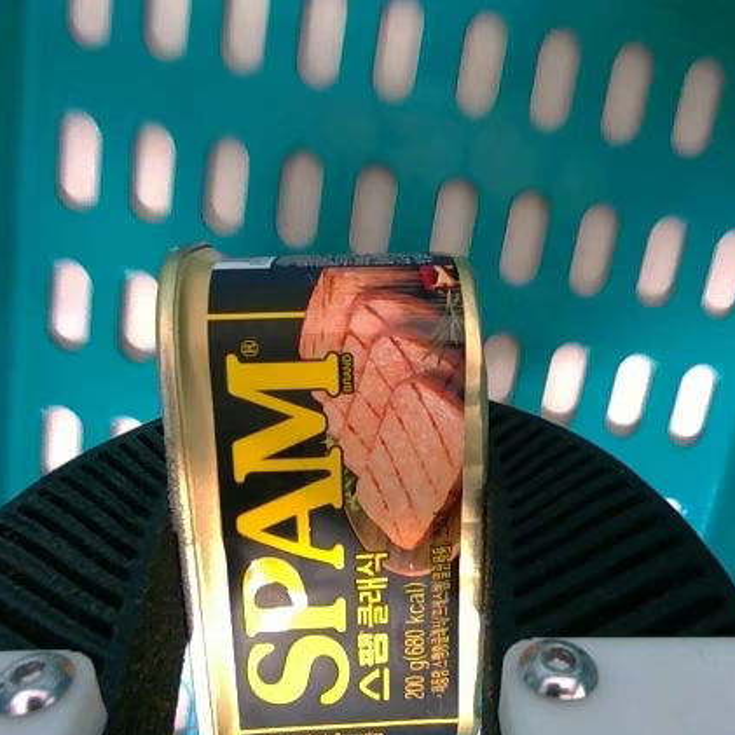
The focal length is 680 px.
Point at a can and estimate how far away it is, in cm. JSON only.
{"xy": [325, 388], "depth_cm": 10.1}
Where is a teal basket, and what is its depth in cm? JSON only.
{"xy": [690, 191], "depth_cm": 16.5}
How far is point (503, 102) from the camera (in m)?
0.158
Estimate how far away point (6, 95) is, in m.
0.149
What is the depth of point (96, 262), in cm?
16.3
